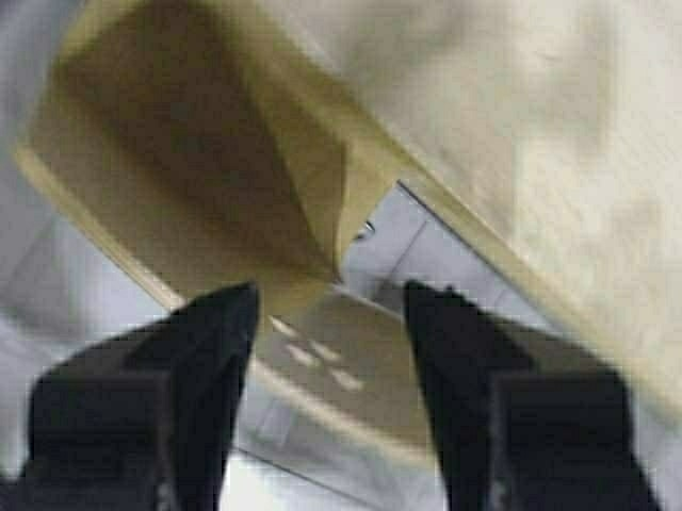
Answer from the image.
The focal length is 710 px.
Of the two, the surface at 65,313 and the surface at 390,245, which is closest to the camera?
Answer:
The surface at 65,313.
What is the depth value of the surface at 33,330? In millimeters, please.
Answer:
1033 millimeters.
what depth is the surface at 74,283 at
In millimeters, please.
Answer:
1050 millimeters.
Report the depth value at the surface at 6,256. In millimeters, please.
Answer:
999 millimeters.
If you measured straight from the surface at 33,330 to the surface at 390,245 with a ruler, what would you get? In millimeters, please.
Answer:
625 millimeters.
